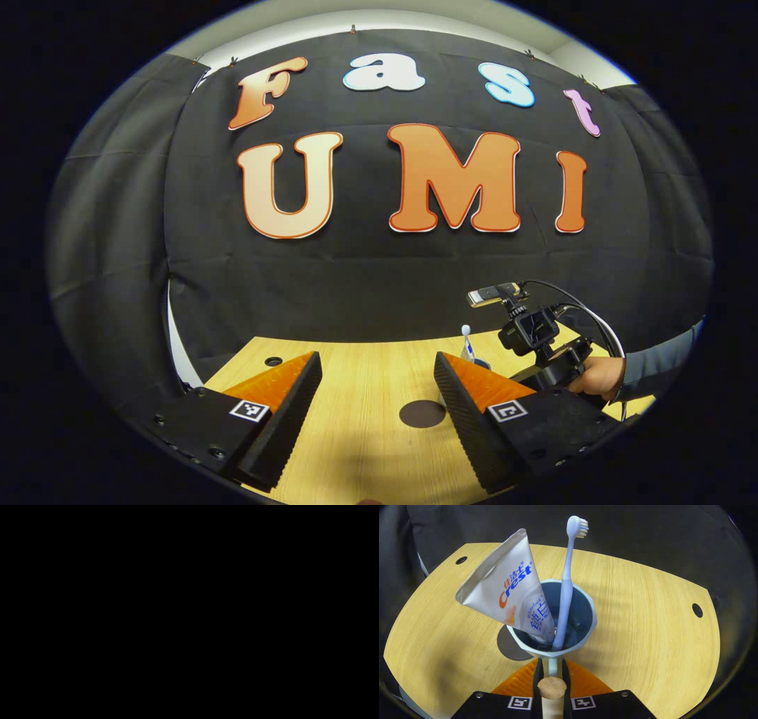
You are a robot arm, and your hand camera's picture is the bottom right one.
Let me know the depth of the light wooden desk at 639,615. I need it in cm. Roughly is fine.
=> The light wooden desk at 639,615 lies at roughly 23 centimeters from the camera.
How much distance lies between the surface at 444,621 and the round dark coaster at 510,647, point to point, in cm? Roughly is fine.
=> A straight line from the surface at 444,621 to the round dark coaster at 510,647 would be 18 centimeters long.
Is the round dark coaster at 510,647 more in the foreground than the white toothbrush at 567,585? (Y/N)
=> N
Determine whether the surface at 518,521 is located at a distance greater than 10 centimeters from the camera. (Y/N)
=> Y
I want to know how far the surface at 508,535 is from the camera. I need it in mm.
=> The range from the camera to the surface at 508,535 is 384 millimeters.
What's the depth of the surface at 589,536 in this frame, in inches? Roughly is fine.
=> The surface at 589,536 is at a depth of 13 inches.
